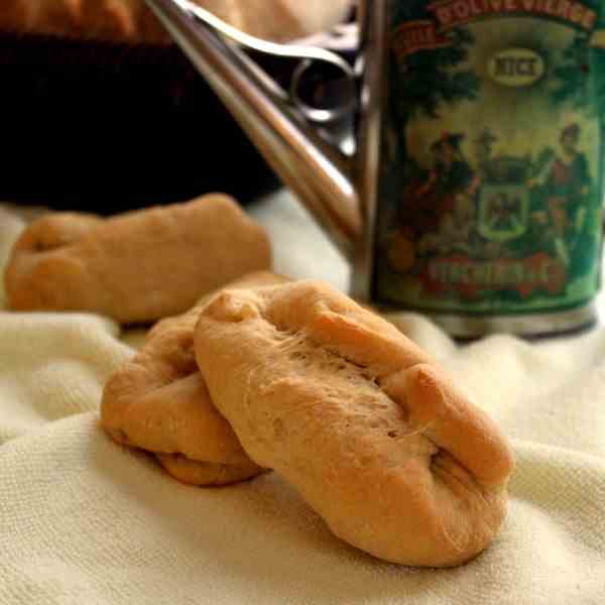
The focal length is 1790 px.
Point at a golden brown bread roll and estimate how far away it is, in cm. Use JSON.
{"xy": [355, 421], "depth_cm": 48.6}
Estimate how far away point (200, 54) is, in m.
0.645
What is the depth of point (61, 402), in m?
0.587
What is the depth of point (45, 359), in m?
0.619
